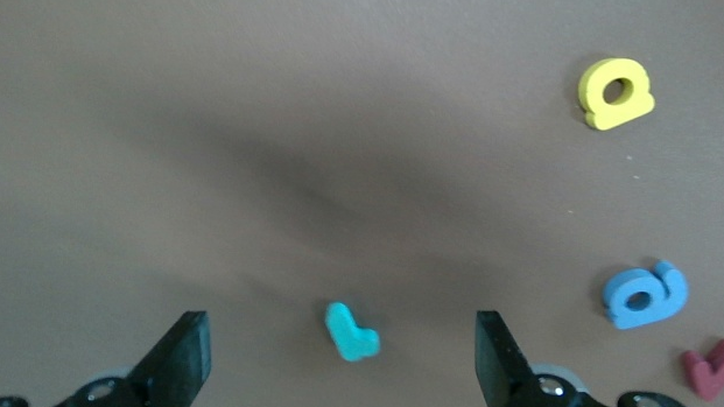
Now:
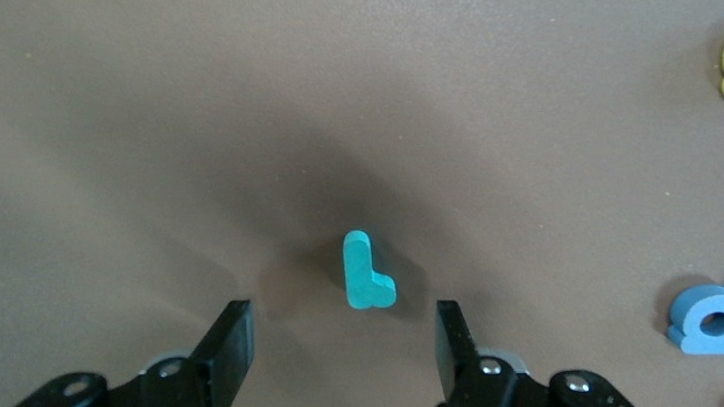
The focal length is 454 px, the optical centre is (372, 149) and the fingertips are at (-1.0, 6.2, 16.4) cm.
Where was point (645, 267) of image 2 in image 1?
[572, 268]
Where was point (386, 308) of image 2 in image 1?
[372, 356]
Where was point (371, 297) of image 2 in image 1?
[356, 350]
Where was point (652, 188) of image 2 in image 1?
[558, 206]
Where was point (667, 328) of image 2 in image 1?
[604, 311]
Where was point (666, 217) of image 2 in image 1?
[576, 225]
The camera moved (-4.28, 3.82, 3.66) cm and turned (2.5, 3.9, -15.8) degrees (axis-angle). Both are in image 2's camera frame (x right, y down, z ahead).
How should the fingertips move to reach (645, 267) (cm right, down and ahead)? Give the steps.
In image 1: (572, 268)
Lens distortion: small
Corrected for the turn = (572, 268) rotated by (-2.5, -3.9, 15.8) degrees = (497, 332)
Parallax in x = 497 - 645 = -148 px
Pixels from centre = 497 - 372 = 125 px
Depth = (focal length · move right - pixels from centre · move ahead) / parallax = (454 · (-4.28) - 125 · 3.66) / (-148) = (-1943.12 - 457.5) / (-148) = -2400.62 / (-148) = 16.2 cm
Right of the camera ≈ 9.9 cm
Down from the camera ≈ 4.3 cm
Offset = (right, down, depth) - fingertips = (9.9, 4.3, 16.2) - (-1.0, 6.2, 16.4) = (10.9, -1.9, -0.2) cm
Between the fingers? no
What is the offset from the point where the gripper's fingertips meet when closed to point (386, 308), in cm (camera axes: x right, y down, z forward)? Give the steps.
In image 1: (372, 356)
Lens distortion: small
Corrected for the turn = (372, 356) rotated by (-2.5, -3.9, 15.8) degrees = (280, 369)
Parallax in x = 280 - 386 = -106 px
Pixels from centre = 280 - 372 = -92 px
Depth = (focal length · move right - pixels from centre · move ahead) / parallax = (454 · (-4.28) - (-92) · 3.66) / (-106) = (-1943.12 - (-336.72)) / (-106) = -1606.4 / (-106) = 15.2 cm
Right of the camera = (x - centre x) · depth / focal length = (386 - 372) · 15.2 / 454 = 0.5 cm
Down from the camera = (y - centre y) · depth / focal length = (308 - 149) · 15.2 / 454 = 5.3 cm
Offset = (right, down, depth) - fingertips = (0.5, 5.3, 15.2) - (-1.0, 6.2, 16.4) = (1.5, -0.9, -1.2) cm
Between the fingers? yes
